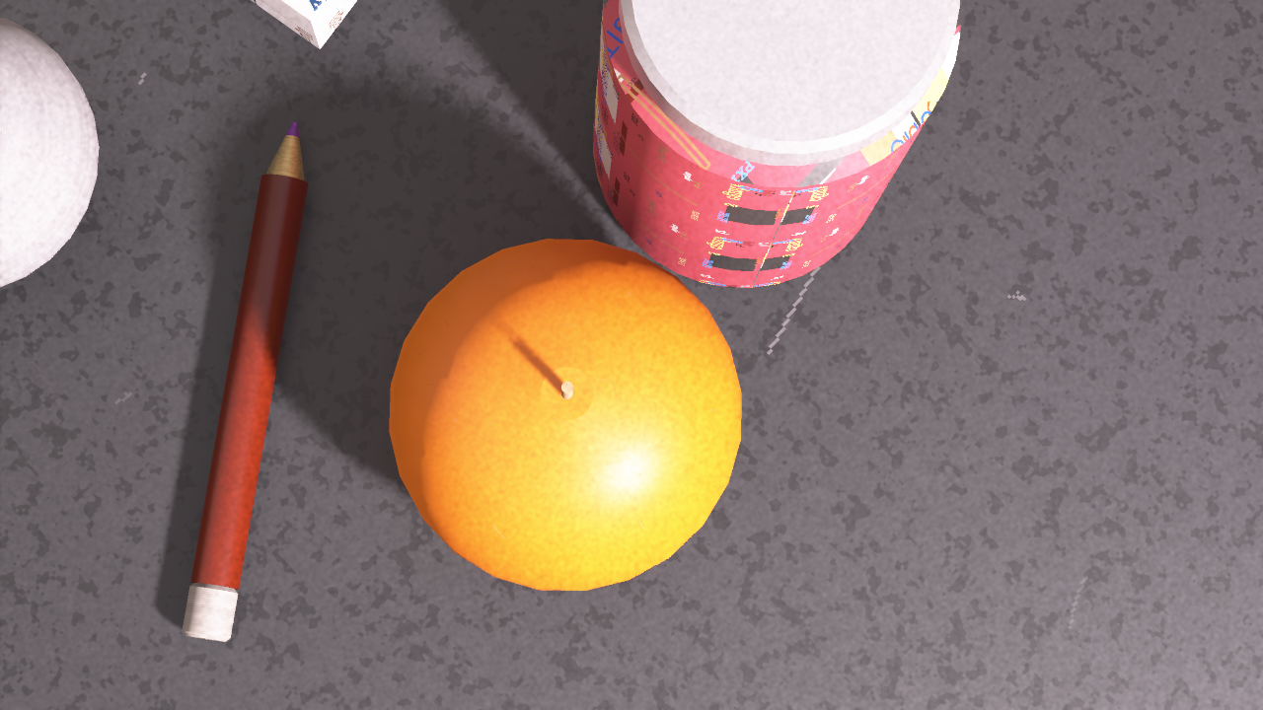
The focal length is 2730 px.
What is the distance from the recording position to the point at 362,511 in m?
0.658

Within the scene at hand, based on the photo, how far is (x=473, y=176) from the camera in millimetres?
671

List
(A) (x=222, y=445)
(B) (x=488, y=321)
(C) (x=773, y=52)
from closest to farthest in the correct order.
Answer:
(C) (x=773, y=52) → (B) (x=488, y=321) → (A) (x=222, y=445)

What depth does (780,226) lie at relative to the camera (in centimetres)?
58.5

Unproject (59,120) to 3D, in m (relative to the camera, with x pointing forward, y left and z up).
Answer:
(0.617, 0.129, 0.053)

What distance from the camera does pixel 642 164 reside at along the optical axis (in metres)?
0.580

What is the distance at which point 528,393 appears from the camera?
1.932ft

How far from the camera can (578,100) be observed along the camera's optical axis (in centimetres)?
67.4

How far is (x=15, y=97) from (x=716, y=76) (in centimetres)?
17.5

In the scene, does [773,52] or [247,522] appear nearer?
[773,52]

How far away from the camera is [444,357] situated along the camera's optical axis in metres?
0.598

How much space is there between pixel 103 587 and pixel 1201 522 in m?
0.266

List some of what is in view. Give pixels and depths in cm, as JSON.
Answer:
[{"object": "marker", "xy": [247, 395], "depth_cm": 64.9}]

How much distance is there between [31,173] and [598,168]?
13.4 centimetres

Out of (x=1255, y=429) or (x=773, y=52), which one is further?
(x=1255, y=429)

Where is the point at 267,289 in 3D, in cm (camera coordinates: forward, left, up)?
(65.3, 8.7, 1.6)

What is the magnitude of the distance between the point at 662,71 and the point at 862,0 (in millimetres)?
42

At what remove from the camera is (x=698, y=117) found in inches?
20.74
